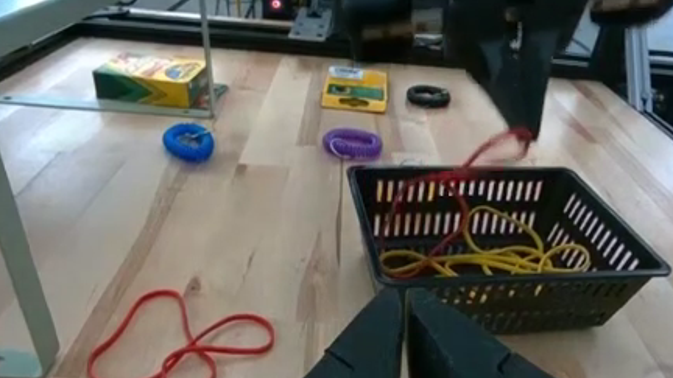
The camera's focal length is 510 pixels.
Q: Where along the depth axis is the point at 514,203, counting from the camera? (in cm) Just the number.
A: 34.4
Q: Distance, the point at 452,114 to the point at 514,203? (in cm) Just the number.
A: 24.5
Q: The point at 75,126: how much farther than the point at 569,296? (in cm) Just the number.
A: 21.8
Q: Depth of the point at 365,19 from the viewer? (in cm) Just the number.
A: 29.6
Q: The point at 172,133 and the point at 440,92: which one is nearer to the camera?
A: point at 172,133
